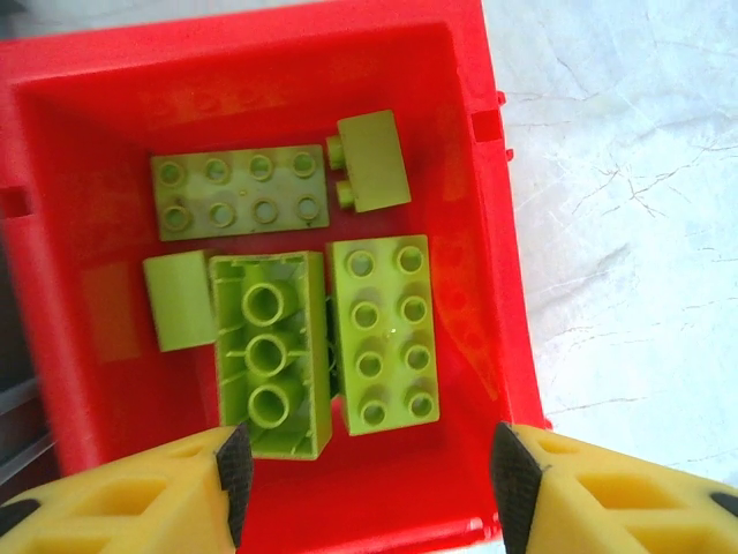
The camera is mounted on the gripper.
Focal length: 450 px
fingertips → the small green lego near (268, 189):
0.110 m.
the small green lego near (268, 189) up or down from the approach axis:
Up.
